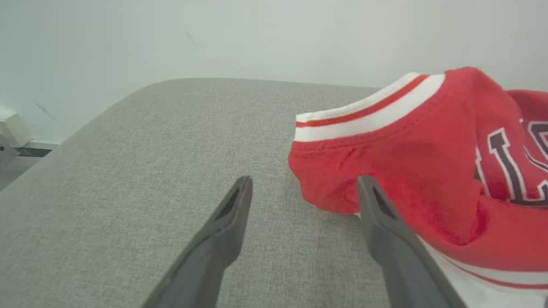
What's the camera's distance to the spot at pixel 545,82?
Depth: 18.8 inches.
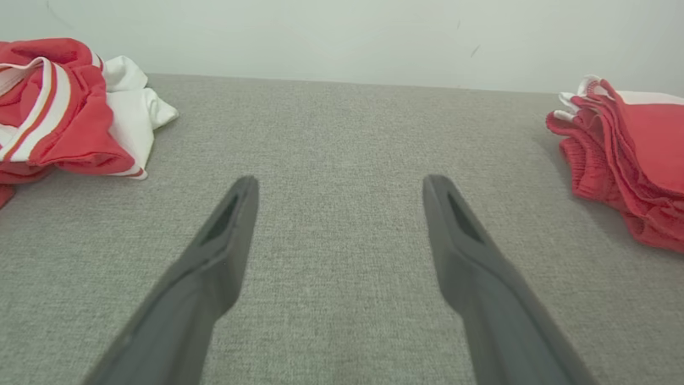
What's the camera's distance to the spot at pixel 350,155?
Depth: 11.9 inches.
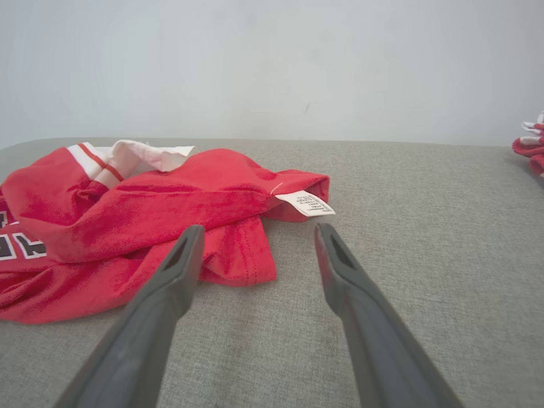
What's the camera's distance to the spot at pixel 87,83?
Depth: 24.1 inches.
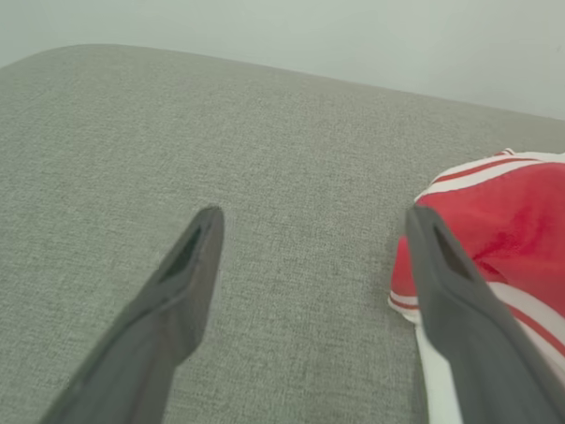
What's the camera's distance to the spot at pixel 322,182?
Depth: 10.9 inches.
